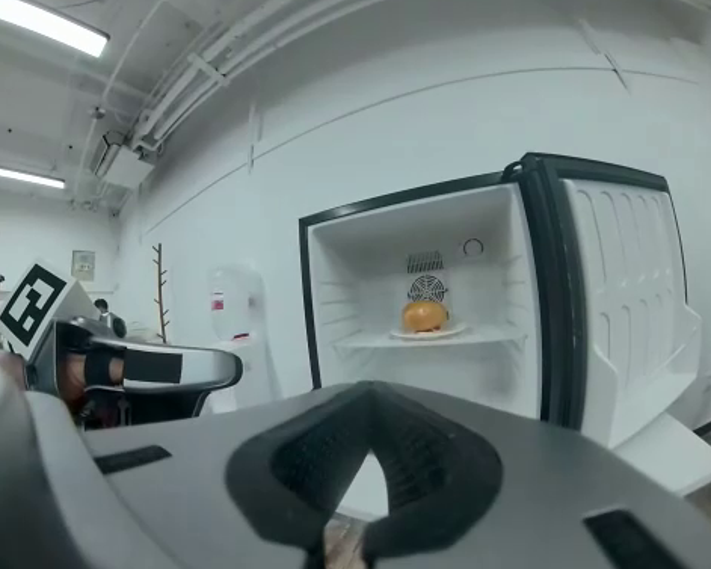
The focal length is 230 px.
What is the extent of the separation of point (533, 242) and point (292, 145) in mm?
1552

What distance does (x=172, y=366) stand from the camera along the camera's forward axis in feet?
0.41

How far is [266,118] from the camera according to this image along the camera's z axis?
4.879 feet

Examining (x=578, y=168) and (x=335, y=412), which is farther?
(x=578, y=168)

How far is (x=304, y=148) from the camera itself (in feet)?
4.31

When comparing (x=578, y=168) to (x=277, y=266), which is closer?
(x=578, y=168)

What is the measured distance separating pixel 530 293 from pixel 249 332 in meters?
1.45

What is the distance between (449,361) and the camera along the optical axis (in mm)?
513

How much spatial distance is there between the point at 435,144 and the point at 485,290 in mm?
862

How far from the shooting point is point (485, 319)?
47.7 centimetres

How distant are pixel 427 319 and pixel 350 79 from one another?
161.0 cm

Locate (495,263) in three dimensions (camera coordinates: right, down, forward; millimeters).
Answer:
(317, -45, 460)

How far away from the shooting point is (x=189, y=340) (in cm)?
184.5

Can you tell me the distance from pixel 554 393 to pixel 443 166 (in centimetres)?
102.0

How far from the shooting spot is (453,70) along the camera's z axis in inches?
35.13

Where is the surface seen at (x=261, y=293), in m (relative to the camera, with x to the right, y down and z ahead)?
(-0.599, 0.061, 1.425)

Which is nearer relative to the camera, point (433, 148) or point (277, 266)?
point (433, 148)

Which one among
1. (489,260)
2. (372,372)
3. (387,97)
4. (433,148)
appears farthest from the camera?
(387,97)

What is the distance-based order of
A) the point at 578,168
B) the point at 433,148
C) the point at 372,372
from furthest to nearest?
the point at 433,148 → the point at 372,372 → the point at 578,168

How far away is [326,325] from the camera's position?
45.1cm

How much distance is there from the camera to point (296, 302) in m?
1.30

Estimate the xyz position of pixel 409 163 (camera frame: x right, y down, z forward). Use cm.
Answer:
(26.3, -59.9, 102.0)

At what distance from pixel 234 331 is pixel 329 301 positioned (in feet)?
3.68
